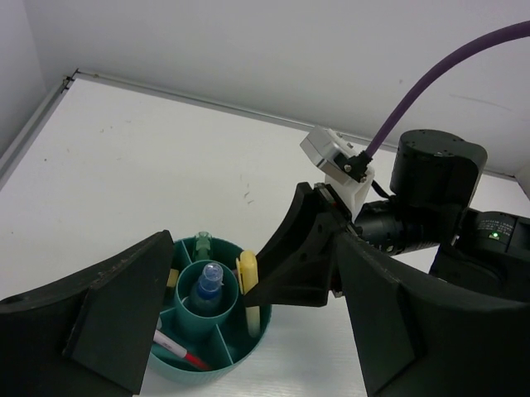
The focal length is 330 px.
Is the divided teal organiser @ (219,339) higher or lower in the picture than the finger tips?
Lower
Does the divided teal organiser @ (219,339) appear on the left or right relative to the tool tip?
left
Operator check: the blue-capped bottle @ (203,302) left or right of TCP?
left
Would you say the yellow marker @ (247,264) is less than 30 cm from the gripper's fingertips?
Yes
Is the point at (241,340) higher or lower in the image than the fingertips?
Lower
